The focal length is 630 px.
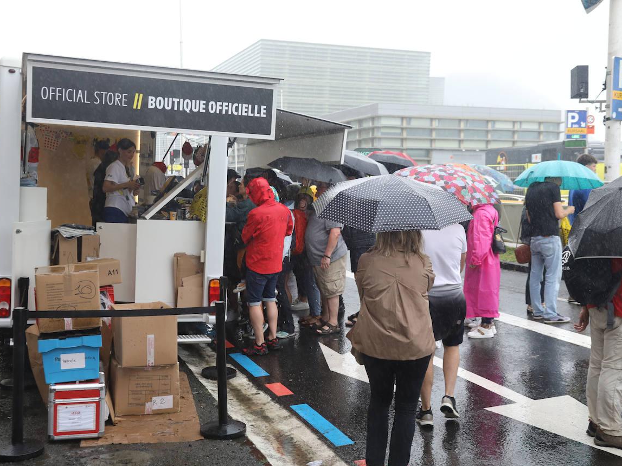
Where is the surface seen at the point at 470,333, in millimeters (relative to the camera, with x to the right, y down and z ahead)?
(1919, 1206, 7558)

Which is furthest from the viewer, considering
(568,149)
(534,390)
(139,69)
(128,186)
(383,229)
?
(568,149)

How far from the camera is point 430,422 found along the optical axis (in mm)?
4703

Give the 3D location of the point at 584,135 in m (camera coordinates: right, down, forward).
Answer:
(10.75, -3.83, 24.75)

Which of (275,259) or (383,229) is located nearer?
(383,229)

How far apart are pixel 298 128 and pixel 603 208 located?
18.2ft

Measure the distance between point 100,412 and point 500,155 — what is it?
42725mm

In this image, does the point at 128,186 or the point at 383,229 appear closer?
the point at 383,229

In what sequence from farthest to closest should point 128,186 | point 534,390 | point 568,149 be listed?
point 568,149
point 128,186
point 534,390

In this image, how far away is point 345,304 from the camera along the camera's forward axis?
9.46 meters

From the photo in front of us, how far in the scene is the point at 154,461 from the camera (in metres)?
4.02

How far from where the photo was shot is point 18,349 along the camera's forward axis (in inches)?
157

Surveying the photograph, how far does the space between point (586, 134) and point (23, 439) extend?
83.1 ft

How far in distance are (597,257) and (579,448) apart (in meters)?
1.36

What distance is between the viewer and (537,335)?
7611mm

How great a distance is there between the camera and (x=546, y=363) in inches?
254

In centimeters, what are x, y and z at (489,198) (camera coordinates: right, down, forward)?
(132, -25, 465)

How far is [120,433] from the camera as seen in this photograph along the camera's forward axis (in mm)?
4432

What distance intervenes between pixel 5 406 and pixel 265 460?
226cm

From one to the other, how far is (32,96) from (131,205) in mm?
3756

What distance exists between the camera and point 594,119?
3465 cm

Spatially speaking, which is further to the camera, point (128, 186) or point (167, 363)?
point (128, 186)

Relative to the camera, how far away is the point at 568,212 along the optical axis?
320 inches
